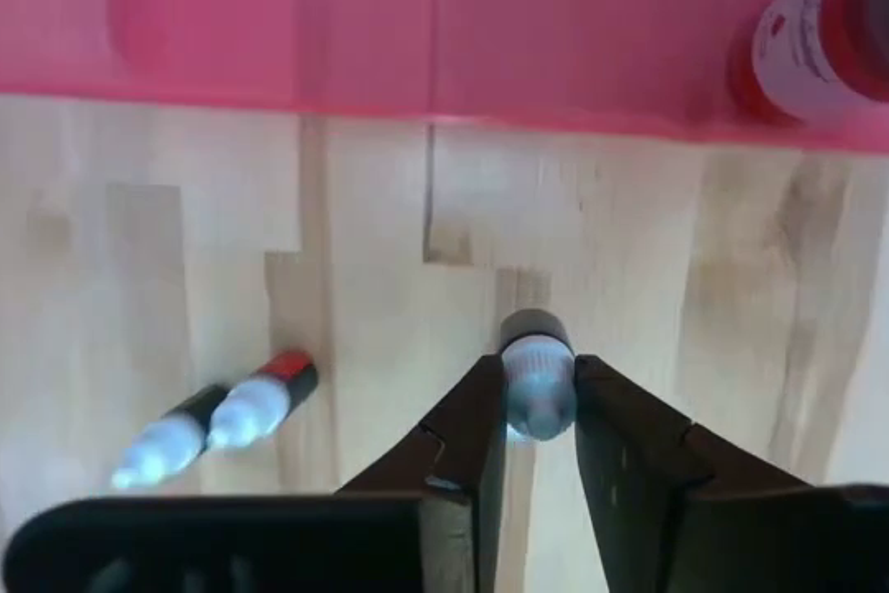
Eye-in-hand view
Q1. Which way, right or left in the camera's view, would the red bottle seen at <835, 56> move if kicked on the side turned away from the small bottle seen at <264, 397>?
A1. left

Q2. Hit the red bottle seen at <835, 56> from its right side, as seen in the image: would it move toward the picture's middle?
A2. yes

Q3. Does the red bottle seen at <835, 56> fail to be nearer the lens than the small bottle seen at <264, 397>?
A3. no

